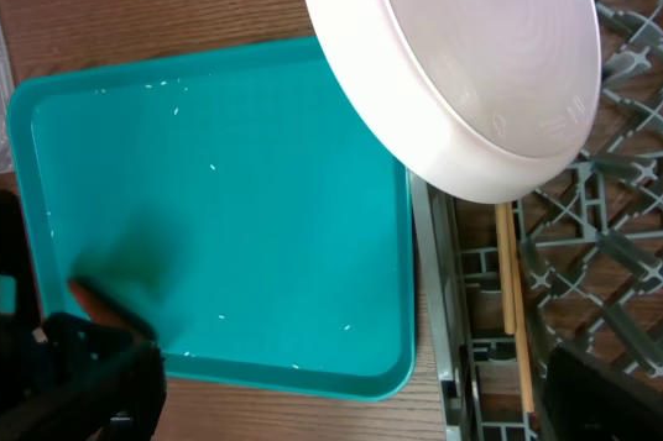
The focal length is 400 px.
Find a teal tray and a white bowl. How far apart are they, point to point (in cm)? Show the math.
Teal tray: at (213, 182), depth ≈ 36.7 cm
White bowl: at (465, 71), depth ≈ 14.9 cm
Difference in the image plane ≈ 17.2 cm
Depth difference = 36.7 − 14.9 = 21.8 cm
Distance = √(difference in the image plane² + depth difference²) = √(17.2² + 21.8²) = 27.8 cm
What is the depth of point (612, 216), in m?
0.270
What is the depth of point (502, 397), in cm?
32.1
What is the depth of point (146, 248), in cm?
40.3
